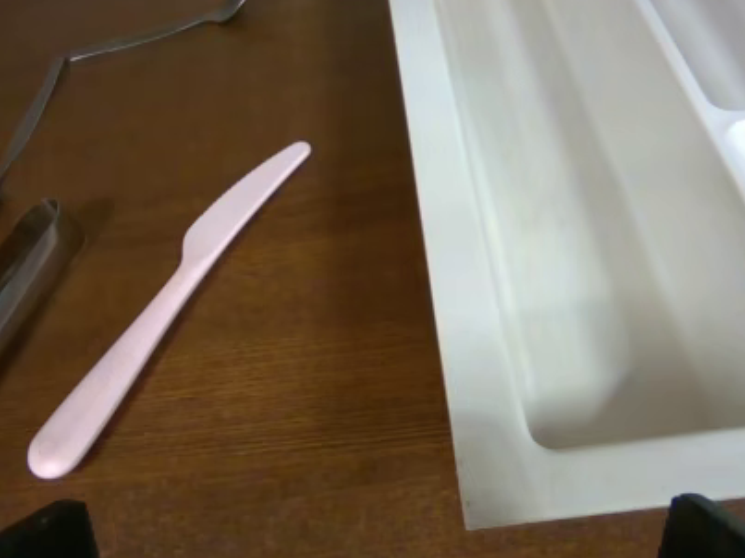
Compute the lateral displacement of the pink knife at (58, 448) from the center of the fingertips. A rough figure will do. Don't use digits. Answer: Twelve centimetres to the left
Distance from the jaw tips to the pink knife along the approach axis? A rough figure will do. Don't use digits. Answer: Ten centimetres
